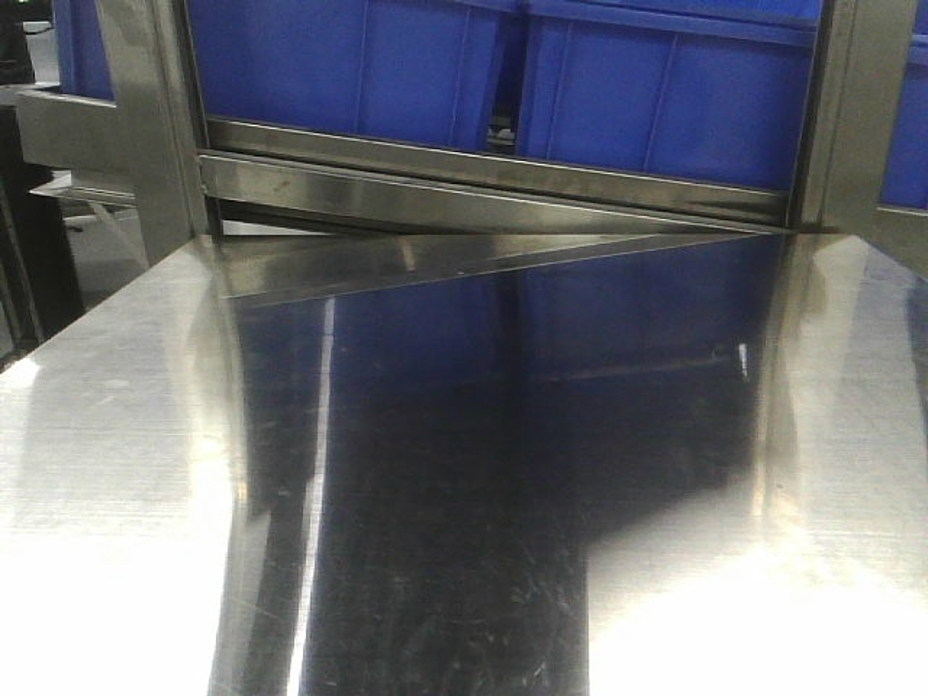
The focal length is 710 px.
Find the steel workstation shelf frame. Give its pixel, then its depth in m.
(168, 160), 0.674 m
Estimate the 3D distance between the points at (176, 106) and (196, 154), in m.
0.04
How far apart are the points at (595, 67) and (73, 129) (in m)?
0.52
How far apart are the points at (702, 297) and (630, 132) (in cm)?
19.7
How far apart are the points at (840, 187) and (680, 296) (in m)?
0.19
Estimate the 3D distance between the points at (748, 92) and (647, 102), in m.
0.10
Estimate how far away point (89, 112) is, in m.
0.71
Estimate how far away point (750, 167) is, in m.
0.73
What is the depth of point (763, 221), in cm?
71.6
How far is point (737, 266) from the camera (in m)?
0.77
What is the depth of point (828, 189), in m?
0.65
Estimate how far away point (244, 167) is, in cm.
68.5
